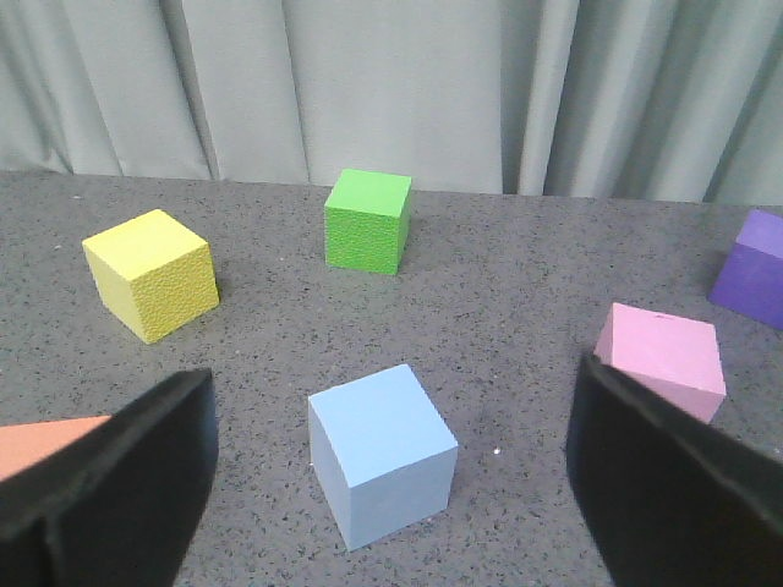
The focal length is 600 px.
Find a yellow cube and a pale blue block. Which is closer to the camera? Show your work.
Yellow cube: pixel (151, 273), depth ≈ 39.7 cm
Pale blue block: pixel (382, 453), depth ≈ 29.5 cm
Depths: 29.5 < 39.7
Closer to the camera: pale blue block
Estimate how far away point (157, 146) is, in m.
0.579
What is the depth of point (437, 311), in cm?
46.7
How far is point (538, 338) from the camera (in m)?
0.449
